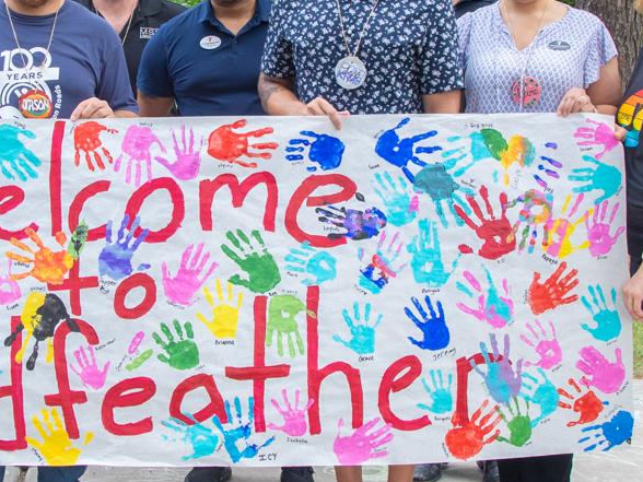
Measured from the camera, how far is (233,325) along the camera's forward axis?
12.5ft

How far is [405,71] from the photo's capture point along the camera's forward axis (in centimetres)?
391

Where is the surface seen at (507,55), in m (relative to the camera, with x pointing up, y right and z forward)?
(0.52, 0.51, 4.04)

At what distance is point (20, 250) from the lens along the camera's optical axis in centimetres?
374

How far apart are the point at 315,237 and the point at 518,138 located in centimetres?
60

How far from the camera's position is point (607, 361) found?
3948 millimetres

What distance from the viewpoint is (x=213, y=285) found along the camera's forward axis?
12.5 ft

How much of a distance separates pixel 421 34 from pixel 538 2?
381mm

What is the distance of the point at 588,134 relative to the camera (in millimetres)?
3851

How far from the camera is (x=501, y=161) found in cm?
386

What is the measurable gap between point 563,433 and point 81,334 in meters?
1.32

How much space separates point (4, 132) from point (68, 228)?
0.31m

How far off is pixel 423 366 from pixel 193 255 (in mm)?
682

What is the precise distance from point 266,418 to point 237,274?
1.29 feet

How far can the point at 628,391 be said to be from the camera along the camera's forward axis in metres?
3.98

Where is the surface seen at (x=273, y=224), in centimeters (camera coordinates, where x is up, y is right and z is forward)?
(4, -13, 383)

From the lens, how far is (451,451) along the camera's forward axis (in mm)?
3876

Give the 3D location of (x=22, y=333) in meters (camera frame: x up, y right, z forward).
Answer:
(-0.25, -0.80, 3.75)
